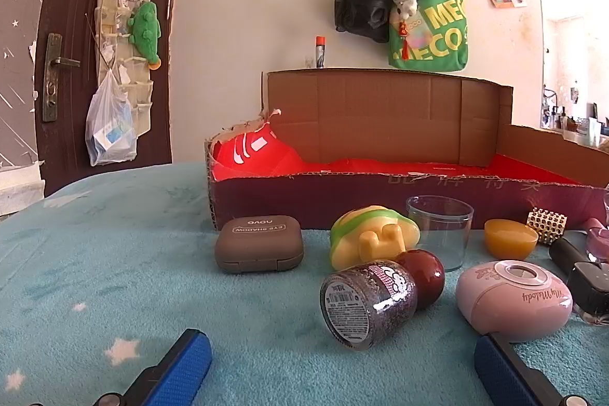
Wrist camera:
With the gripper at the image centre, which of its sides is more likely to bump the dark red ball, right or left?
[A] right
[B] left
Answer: A
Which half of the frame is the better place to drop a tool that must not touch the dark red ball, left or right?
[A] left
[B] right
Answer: A
